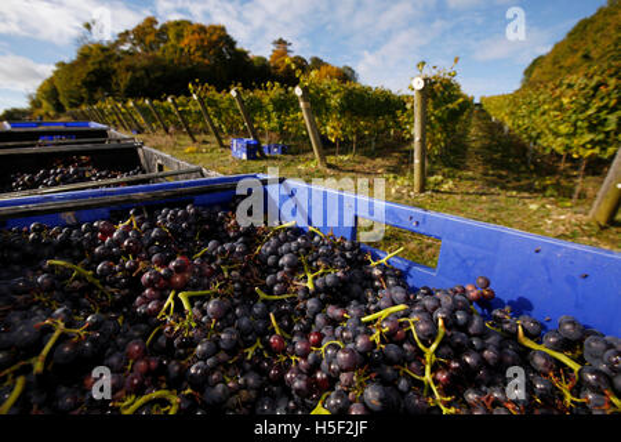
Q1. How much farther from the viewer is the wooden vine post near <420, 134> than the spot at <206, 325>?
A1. 3.32 meters

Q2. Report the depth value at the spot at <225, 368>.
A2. 1.36 meters

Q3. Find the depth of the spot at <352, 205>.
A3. 1.85 meters

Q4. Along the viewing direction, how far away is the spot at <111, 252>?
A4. 1.62 meters

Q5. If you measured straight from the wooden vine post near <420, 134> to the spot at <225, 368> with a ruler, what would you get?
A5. 4.28 meters

